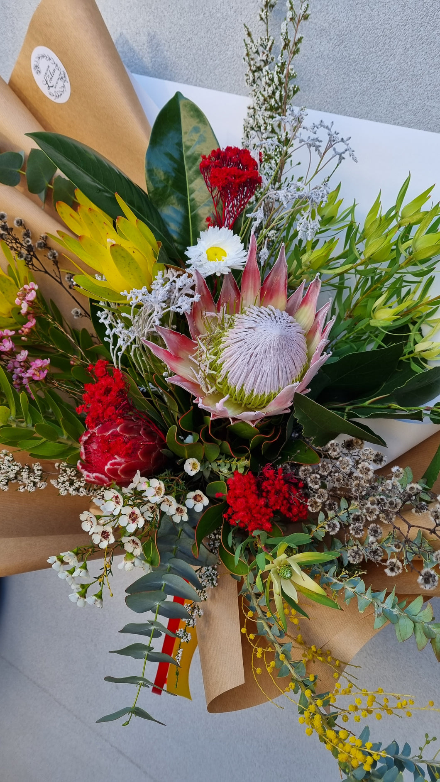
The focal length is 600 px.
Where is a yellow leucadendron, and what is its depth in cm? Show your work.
Location: (108, 249)
Edge pixels: (62, 201), (147, 287)
Apparent size = √((147 − 62)² + (287 − 201)²) = 121 px
True size ≈ 9.6 cm
Distance = focal length × true size ÷ apparent size = 600 × 9.6 ÷ 121 = 47.6 cm
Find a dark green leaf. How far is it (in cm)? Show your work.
Location: (179, 169)
Edge pixels: (177, 92), (181, 253)
Apparent size = √((181 − 177)² + (253 − 92)²) = 161 px
True size ≈ 14.7 cm
Distance = focal length × true size ÷ apparent size = 600 × 14.7 ÷ 161 = 54.8 cm
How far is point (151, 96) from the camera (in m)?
0.708
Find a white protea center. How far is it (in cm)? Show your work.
Location: (259, 355)
Edge pixels: (225, 395), (291, 316)
Apparent size = √((291 − 225)² + (395 − 316)²) = 103 px
True size ≈ 7.9 cm
Distance = focal length × true size ÷ apparent size = 600 × 7.9 ÷ 103 = 46.0 cm
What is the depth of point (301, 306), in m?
0.484
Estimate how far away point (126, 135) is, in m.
0.606
